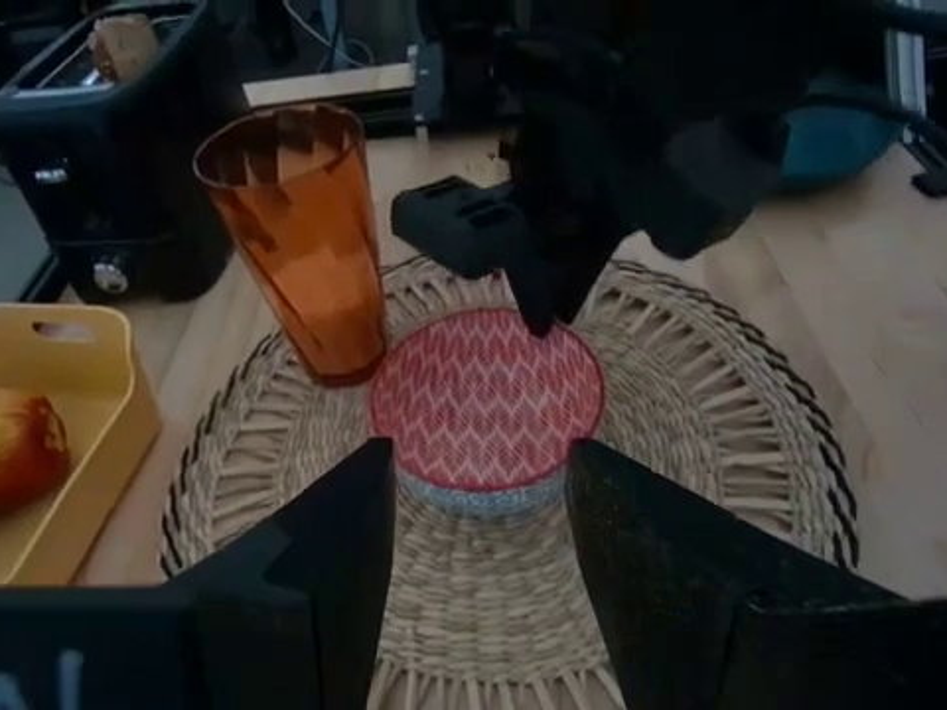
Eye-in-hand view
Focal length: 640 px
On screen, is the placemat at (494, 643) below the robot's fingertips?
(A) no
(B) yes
B

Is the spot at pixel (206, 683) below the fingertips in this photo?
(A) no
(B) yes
B

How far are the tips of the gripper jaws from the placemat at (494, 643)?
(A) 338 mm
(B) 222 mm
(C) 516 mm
B

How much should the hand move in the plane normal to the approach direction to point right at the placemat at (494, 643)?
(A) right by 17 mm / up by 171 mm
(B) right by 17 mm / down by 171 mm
B

